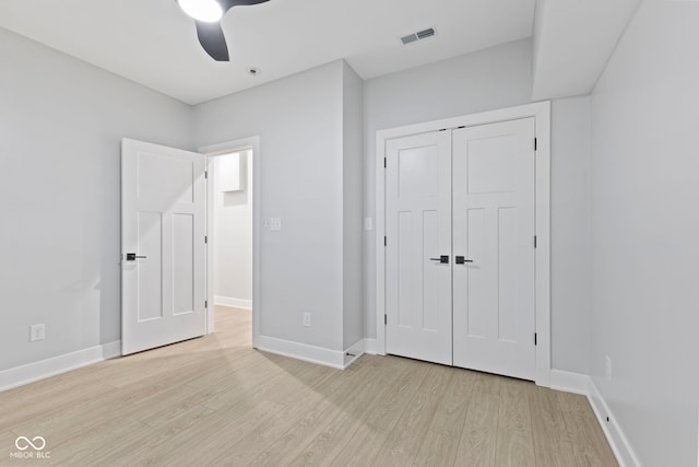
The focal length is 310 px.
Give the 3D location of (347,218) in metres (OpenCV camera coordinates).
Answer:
(-0.01, -0.14, 2.81)

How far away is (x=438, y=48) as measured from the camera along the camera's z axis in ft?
8.46

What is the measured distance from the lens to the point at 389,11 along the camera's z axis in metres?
2.18

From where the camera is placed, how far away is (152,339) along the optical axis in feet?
10.3

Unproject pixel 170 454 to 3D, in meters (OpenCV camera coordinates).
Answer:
(-0.93, 1.15, 1.63)

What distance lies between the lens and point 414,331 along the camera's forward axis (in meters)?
2.82

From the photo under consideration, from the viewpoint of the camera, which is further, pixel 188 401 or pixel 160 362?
pixel 160 362

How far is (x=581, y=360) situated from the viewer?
2234 millimetres

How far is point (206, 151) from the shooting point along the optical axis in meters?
3.57

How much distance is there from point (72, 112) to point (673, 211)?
13.2ft

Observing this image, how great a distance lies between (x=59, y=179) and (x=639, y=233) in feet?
13.0

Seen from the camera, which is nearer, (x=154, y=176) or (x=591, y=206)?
(x=591, y=206)

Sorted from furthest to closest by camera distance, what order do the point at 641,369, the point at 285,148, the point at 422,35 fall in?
the point at 285,148, the point at 422,35, the point at 641,369

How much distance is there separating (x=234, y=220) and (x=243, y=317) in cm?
161

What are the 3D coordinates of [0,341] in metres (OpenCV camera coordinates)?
(-2.57, 0.80, 2.31)

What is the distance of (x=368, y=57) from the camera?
2.71 metres

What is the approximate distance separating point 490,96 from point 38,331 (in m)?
4.09

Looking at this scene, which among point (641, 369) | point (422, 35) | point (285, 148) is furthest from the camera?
point (285, 148)

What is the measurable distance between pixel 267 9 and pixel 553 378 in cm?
331

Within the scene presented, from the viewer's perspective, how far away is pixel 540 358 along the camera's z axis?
2342 millimetres

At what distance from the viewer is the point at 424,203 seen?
9.11 feet

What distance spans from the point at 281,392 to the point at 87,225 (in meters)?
2.28

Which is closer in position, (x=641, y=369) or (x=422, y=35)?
(x=641, y=369)
